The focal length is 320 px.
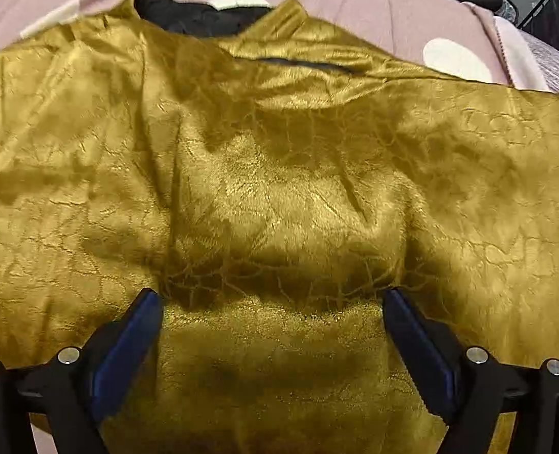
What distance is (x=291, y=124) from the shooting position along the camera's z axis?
139mm

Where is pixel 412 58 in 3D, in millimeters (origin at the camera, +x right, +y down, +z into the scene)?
(114, -141, 220)

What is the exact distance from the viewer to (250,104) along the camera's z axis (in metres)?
0.141

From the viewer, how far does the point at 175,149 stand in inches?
4.97

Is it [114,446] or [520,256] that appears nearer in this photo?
[114,446]

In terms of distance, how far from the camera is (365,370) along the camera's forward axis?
0.109 meters

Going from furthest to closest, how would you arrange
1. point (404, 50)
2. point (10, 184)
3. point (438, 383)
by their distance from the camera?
point (404, 50) > point (10, 184) > point (438, 383)

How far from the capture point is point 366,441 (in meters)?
0.099

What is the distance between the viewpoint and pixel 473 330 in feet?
0.377

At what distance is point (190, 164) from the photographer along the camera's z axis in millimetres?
124

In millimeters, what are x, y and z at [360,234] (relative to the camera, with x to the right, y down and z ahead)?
(32, 3, 121)

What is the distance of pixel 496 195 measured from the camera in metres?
0.130

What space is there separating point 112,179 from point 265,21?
0.154 meters

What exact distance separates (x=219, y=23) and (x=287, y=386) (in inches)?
9.06

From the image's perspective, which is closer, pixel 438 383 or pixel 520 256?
pixel 438 383

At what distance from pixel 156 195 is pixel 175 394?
0.080 meters

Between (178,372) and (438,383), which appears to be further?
(178,372)

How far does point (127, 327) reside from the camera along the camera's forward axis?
8.2 centimetres

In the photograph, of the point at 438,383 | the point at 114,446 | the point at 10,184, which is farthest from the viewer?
the point at 10,184

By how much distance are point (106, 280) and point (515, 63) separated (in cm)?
37.9

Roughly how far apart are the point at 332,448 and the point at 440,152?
0.142m

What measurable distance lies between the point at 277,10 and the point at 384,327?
0.214 metres

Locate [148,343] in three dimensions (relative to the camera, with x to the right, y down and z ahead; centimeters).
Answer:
(-4.4, 4.0, 9.4)
